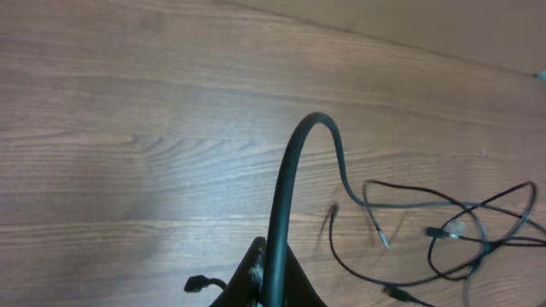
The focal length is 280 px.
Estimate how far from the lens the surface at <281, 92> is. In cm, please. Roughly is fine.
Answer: The camera is 51 cm from the surface at <281, 92>.
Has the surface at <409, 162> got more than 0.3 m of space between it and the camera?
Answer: Yes.
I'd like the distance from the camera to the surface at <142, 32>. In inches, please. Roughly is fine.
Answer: That's 17 in.
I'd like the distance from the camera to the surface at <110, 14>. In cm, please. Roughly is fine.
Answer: The depth is 42 cm.
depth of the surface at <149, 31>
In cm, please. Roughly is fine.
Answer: Maybe 44 cm.
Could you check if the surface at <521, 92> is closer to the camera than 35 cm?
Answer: No.
